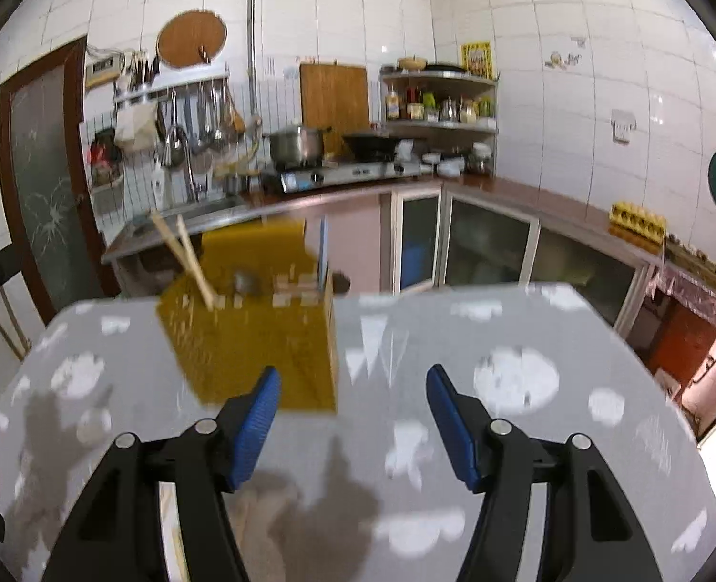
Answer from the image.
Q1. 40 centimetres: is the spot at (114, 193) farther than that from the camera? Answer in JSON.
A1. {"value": true}

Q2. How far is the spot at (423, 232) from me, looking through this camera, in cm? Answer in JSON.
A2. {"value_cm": 147.6}

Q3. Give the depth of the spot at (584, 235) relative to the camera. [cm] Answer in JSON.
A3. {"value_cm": 83.7}

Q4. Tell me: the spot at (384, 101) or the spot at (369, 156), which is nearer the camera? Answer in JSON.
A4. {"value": "spot at (369, 156)"}

